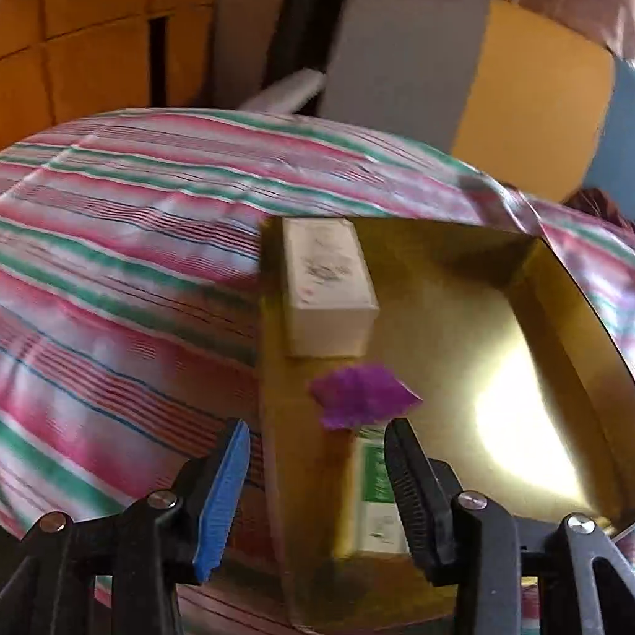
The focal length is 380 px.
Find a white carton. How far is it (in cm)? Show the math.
Location: (332, 305)
Opposite edges: (284, 288), (372, 286)
Apparent size = sqrt((372 - 284)^2 + (288 - 286)^2) = 88 px
Physical size: about 5.7 cm
Distance from the camera = focal length * physical size / apparent size = 380 * 5.7 / 88 = 24.6 cm
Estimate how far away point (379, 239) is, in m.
0.317
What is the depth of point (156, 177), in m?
0.402
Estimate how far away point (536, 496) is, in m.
0.215
